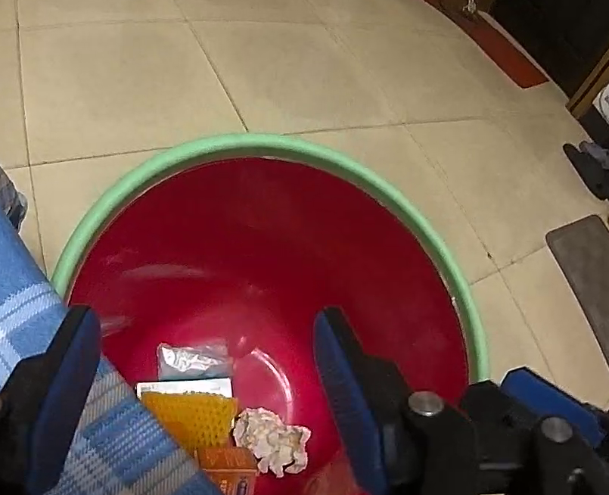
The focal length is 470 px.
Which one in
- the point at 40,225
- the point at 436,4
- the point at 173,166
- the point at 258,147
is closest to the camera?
the point at 173,166

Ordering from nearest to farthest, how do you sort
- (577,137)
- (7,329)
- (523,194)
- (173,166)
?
(7,329)
(173,166)
(523,194)
(577,137)

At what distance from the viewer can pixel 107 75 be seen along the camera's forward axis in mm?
1003

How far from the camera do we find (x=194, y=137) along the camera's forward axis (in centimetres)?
99.6

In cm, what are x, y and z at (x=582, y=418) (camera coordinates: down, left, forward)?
(8.2, -13.3, 17.9)

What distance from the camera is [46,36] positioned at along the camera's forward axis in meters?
0.998

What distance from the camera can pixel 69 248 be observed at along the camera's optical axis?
213 mm

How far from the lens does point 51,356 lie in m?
0.087

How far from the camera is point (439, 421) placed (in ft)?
0.257

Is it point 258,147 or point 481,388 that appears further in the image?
point 258,147

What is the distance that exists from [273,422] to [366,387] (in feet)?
1.135

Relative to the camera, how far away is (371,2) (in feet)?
5.836

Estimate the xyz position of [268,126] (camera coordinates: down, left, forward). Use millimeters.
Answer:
(-294, 83, 1104)

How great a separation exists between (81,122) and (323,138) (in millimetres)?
589

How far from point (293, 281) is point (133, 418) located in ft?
0.813

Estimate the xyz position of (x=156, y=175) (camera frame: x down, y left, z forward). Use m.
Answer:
(-0.040, 0.081, 0.247)

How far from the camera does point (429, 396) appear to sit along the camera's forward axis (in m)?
0.085

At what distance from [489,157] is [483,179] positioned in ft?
0.450

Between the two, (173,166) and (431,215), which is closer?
(173,166)

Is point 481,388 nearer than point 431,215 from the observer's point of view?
Yes

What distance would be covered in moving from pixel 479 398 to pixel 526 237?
125.8 cm

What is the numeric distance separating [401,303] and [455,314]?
5.0cm

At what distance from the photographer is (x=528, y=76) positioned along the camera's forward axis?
2009mm
